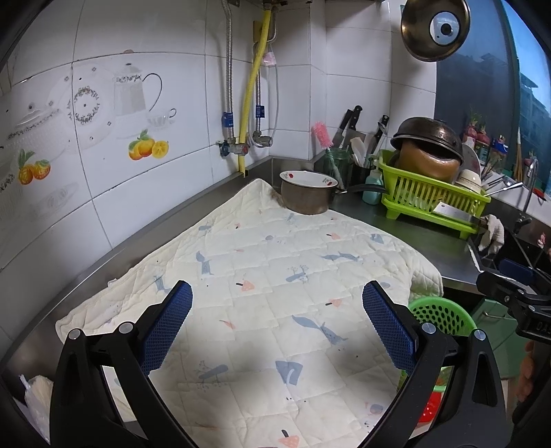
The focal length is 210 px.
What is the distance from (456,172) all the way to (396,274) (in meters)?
0.402

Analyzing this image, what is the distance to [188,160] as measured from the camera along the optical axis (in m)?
0.462

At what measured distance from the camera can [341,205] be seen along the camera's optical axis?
0.721 m

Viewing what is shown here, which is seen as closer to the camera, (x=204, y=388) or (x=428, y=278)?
(x=204, y=388)

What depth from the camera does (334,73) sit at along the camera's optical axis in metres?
0.726

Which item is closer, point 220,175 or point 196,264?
point 196,264

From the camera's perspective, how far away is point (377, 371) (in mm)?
246

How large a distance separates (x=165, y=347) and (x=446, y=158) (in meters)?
0.721

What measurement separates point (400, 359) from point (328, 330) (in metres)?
0.292

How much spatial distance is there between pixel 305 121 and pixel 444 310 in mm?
754

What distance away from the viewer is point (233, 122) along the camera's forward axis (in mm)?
516

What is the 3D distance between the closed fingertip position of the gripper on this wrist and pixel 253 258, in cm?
35.8

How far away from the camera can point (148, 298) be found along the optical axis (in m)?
0.358

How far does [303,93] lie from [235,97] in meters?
0.250

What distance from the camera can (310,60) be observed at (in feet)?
1.832

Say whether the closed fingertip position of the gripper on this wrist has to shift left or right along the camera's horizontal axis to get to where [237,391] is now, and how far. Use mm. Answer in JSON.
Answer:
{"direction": "left", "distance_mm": 57}

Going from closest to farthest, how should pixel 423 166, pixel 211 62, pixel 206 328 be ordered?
pixel 206 328 → pixel 211 62 → pixel 423 166

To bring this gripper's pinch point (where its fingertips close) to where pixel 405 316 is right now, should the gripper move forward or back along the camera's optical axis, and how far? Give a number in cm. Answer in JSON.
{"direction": "back", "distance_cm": 5.8}

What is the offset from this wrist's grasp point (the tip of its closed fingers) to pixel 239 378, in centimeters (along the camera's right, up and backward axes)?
(-5.6, -19.7, -11.9)

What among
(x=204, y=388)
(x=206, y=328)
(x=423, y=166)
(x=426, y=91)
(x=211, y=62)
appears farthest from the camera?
(x=426, y=91)

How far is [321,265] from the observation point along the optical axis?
462 millimetres

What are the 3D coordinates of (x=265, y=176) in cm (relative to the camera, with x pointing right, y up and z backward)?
(-4.4, 17.0, -77.9)

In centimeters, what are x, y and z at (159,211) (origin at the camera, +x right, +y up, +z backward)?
(-26.1, 2.6, -42.0)

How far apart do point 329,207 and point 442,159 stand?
41.5cm

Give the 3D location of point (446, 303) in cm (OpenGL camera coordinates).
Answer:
(45.7, -21.8, -40.8)

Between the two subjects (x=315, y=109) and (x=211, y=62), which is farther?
(x=315, y=109)

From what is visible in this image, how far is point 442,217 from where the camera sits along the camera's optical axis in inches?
21.08
